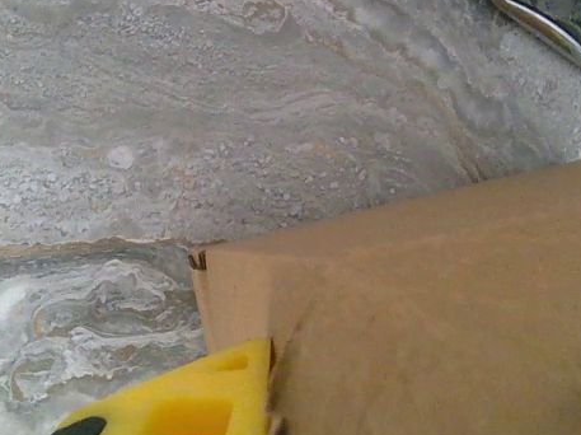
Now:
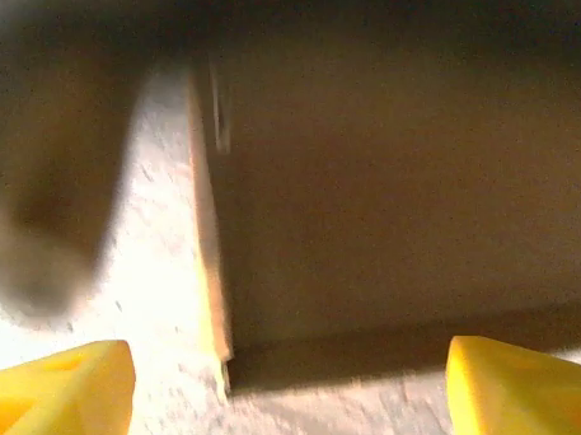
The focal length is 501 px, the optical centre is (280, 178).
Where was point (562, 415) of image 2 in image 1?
on the gripper
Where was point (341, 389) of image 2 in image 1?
out of view
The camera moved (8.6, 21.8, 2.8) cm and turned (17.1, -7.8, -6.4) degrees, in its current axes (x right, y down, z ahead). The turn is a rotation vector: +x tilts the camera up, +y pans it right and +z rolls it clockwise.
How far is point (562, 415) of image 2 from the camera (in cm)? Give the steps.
Match in image 1: it moves with the camera, so can't triangulate
Estimated depth ≈ 6.4 cm
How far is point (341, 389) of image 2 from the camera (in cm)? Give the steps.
Match in image 1: out of view, so can't triangulate
Estimated depth ≈ 14.5 cm
